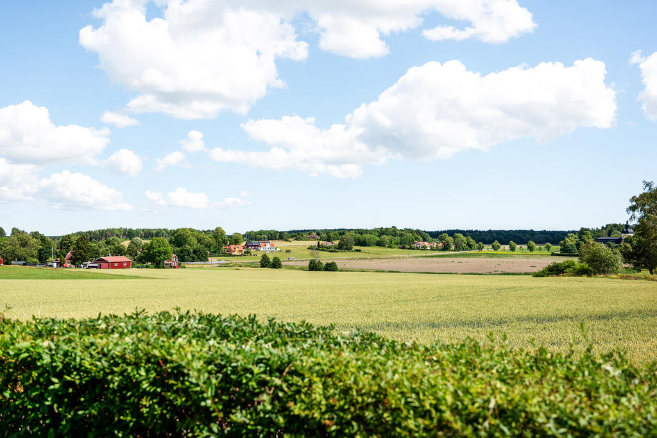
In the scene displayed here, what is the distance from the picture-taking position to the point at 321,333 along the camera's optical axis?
4996 millimetres

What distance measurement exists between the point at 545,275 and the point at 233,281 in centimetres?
3506

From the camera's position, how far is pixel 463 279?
152 feet

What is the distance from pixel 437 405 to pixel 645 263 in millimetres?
56987

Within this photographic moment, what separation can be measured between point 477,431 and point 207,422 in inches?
98.7

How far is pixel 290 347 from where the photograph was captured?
4008mm

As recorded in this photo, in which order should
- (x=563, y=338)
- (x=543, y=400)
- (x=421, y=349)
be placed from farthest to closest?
(x=563, y=338) > (x=421, y=349) > (x=543, y=400)

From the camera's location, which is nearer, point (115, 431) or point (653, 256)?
point (115, 431)

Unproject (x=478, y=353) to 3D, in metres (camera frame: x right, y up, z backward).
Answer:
(1.50, -1.35, -4.06)

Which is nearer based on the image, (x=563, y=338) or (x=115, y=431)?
(x=115, y=431)

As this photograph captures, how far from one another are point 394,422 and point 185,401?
6.75 ft

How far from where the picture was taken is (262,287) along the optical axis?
33.5 metres

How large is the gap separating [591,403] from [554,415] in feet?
1.34

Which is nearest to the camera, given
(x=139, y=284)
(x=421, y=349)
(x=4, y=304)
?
(x=421, y=349)

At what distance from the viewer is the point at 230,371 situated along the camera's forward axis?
383 cm

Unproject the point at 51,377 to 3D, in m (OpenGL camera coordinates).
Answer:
(-2.97, -1.70, -4.34)

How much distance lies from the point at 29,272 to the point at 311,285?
37.8 metres

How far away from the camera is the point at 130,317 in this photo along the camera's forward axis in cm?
566

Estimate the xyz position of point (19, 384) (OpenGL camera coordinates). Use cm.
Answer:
(-393, -211, -516)

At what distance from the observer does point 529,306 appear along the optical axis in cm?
2047

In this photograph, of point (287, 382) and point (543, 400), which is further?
point (287, 382)

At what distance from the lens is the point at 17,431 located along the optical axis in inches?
201

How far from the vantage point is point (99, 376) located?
14.0ft
